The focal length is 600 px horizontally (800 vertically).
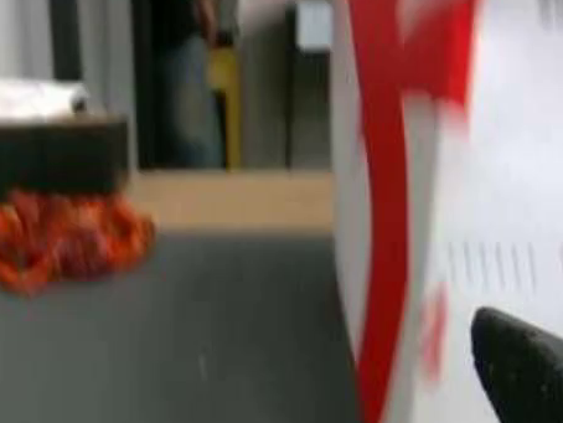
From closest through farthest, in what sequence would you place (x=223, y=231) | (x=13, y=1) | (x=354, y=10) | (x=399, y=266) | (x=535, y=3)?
1. (x=535, y=3)
2. (x=399, y=266)
3. (x=354, y=10)
4. (x=223, y=231)
5. (x=13, y=1)

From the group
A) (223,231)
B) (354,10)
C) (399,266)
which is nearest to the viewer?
(399,266)

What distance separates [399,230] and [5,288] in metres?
0.359

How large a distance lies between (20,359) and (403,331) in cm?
25.7

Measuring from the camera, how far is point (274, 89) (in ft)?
9.045

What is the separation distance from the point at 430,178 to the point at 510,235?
0.027 metres

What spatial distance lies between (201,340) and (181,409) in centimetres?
7.7

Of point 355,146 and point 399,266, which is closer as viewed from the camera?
point 399,266

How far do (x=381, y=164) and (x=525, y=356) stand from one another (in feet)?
0.461

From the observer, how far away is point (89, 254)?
0.490 m

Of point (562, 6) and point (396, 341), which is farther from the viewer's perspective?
point (396, 341)

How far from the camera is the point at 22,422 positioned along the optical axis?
0.304 meters

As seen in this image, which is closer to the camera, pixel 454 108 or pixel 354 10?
pixel 454 108

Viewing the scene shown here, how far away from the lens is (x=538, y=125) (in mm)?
195

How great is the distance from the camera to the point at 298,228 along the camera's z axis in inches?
24.20

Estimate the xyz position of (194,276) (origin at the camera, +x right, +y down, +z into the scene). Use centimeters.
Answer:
(-7.3, 4.2, 49.6)

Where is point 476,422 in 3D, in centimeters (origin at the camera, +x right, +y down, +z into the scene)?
(6.5, 5.4, 21.3)

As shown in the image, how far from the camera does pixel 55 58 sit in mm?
939

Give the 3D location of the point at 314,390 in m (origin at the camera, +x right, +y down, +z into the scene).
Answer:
(0.018, 0.078, 0.347)

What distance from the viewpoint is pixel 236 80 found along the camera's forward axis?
2.688 metres

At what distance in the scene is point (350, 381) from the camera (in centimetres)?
35.7

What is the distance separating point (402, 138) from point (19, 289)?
35.2 centimetres

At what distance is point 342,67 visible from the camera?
30.8 cm
